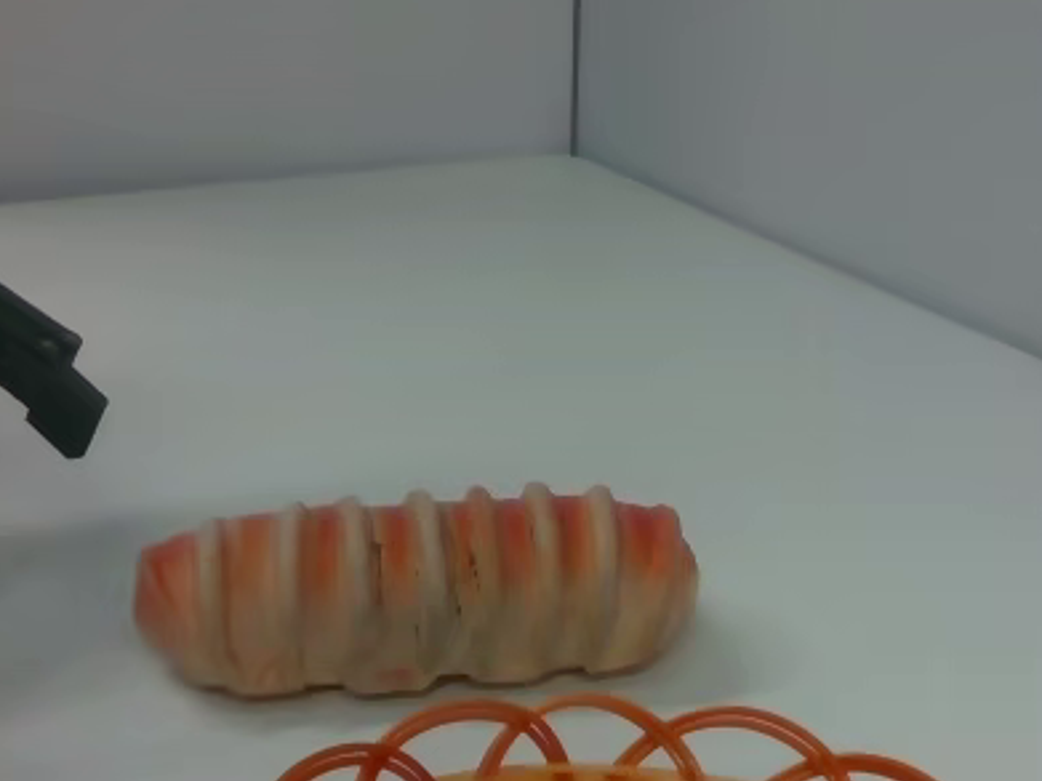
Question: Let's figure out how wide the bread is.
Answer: 5.0 cm

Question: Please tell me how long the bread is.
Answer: 14.7 cm

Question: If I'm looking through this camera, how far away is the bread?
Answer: 40.6 cm

